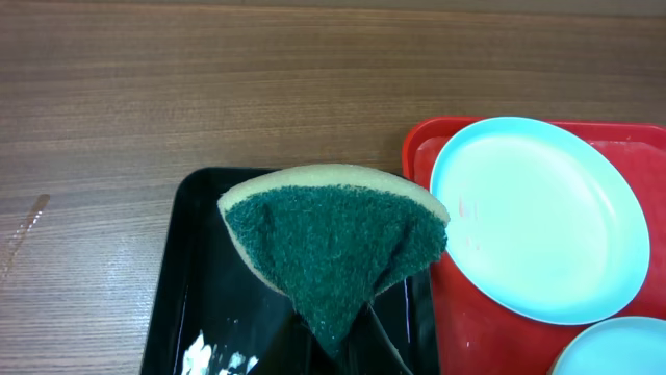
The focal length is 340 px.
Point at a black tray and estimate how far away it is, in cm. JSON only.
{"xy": [213, 301], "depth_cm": 25.7}
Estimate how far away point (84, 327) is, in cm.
24.7
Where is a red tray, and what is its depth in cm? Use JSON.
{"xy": [493, 342], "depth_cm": 25.9}
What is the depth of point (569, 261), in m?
0.29
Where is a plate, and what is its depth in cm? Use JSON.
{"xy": [548, 240], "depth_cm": 29.3}
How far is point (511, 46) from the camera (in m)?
0.40
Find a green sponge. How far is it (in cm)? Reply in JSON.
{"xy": [334, 239], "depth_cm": 7.4}
